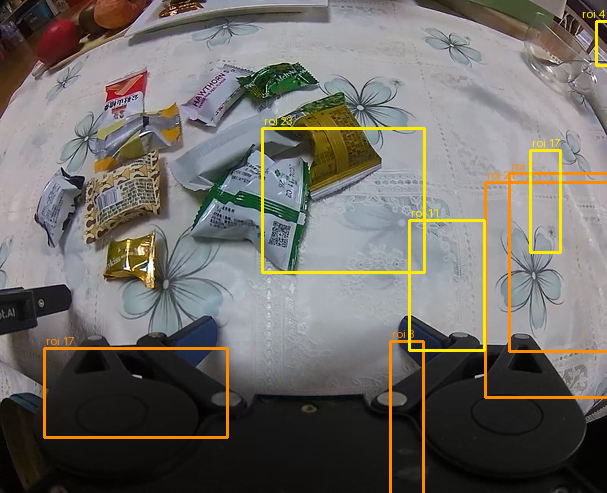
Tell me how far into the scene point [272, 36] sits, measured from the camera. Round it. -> 0.22 meters
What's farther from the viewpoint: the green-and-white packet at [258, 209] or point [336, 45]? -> Point [336, 45]
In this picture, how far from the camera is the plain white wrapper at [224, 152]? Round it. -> 0.16 meters
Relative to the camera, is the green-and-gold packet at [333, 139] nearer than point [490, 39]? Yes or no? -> Yes
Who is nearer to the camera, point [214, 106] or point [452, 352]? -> Point [452, 352]
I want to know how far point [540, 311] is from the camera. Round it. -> 0.15 meters
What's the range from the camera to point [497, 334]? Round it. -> 0.15 meters
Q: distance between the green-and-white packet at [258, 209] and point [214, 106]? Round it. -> 0.10 meters
